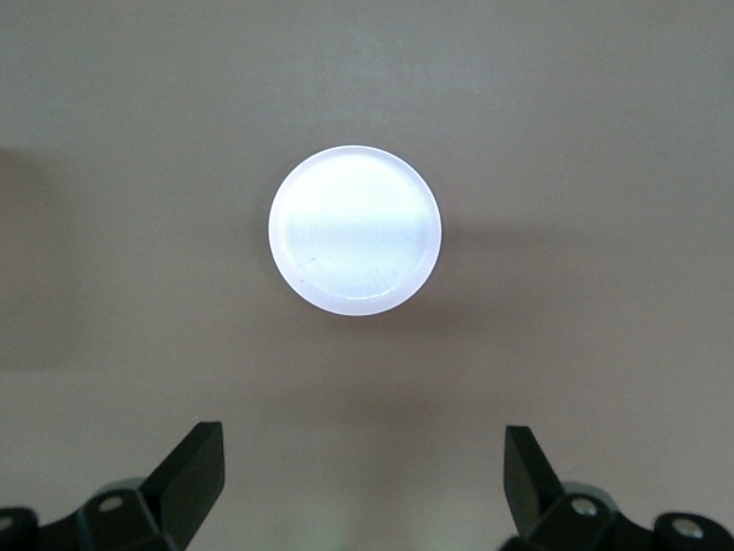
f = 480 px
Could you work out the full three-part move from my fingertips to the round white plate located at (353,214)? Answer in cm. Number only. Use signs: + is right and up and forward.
(-3.6, 7.0, 37.5)
